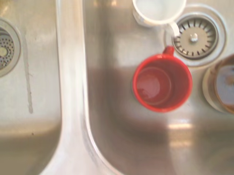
the white cup at column 159, row 11 depth estimate: 40.0 centimeters
the spot at pixel column 36, row 64 camera depth: 41.9 centimeters
dist the white cup at column 159, row 11 to the spot at pixel column 30, row 150: 33.1 centimeters
camera-to-spot at pixel column 131, row 19 distance: 41.5 centimeters
the spot at pixel column 153, row 104 distance from viewpoint: 41.6 centimeters
depth of the red cup at column 162, row 87: 42.0 centimeters
the spot at pixel column 83, row 51 compared to the spot at pixel column 165, row 46, nearer: the spot at pixel column 83, row 51
the spot at pixel column 30, row 150 camera distance: 37.5 centimeters
